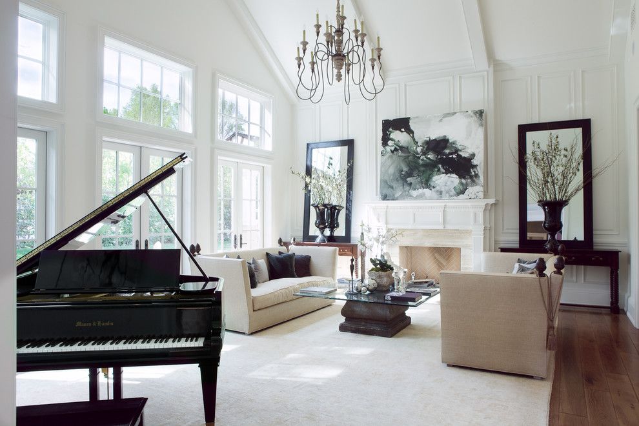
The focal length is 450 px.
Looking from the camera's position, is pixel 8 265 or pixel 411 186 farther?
pixel 411 186

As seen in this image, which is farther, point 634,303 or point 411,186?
point 411,186

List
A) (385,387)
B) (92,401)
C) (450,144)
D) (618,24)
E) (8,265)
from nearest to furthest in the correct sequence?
(8,265) → (92,401) → (385,387) → (618,24) → (450,144)

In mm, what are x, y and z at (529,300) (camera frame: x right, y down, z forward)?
(1499, 624, 3242)

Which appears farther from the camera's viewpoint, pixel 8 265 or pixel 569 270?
pixel 569 270

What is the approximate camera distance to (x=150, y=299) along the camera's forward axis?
2355mm

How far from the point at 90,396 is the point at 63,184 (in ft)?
8.76

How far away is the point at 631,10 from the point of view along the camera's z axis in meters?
5.31

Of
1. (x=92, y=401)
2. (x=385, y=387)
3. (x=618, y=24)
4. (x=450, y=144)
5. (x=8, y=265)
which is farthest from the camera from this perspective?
(x=450, y=144)

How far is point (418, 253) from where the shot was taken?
24.2ft

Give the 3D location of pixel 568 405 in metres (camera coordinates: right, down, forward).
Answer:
(1.59, 1.23, 2.90)

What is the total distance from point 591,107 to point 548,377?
4311 millimetres

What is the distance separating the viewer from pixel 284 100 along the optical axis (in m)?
8.20

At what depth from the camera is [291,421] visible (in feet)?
8.71

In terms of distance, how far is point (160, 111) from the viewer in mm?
5812

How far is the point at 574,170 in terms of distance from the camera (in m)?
6.04

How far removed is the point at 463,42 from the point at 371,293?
415cm

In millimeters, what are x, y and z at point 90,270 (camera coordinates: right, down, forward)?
(-1272, 318, 2525)

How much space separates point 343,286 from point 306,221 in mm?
2873

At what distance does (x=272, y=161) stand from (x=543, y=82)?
431cm

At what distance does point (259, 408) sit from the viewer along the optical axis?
2854 millimetres

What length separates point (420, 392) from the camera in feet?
10.1

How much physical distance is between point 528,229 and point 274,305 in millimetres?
3737
